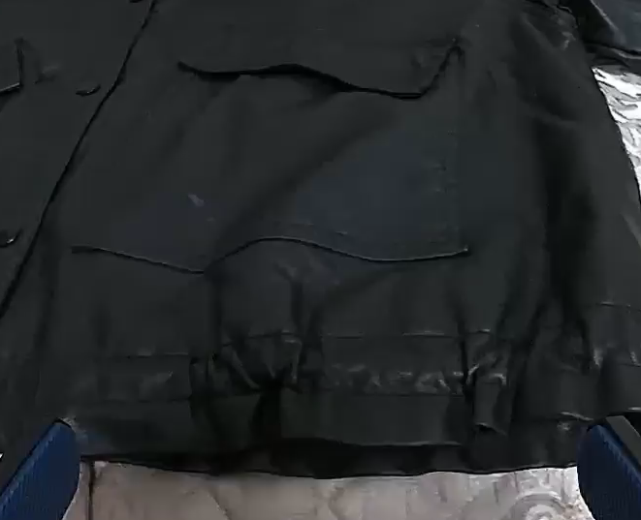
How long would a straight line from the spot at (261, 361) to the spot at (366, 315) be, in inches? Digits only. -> 1.5
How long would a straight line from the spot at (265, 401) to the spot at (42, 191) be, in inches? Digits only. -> 7.0
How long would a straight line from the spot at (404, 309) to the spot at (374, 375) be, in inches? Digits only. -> 1.1
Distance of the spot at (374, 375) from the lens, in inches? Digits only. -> 7.4
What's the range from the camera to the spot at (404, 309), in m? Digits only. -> 0.204
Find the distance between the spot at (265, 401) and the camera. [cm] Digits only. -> 18.8
